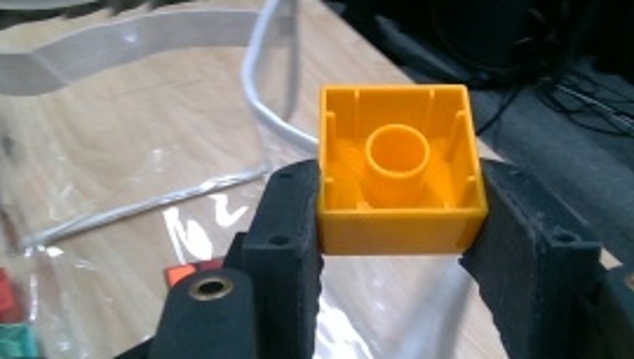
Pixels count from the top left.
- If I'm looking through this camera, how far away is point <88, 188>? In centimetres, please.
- 41.7 centimetres
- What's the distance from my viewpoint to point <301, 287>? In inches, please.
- 2.8 inches
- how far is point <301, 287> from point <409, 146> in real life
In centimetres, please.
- 4.0 centimetres
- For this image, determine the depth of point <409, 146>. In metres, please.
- 0.099 metres
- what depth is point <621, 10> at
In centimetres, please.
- 186.8 centimetres
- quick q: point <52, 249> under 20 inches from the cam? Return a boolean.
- true
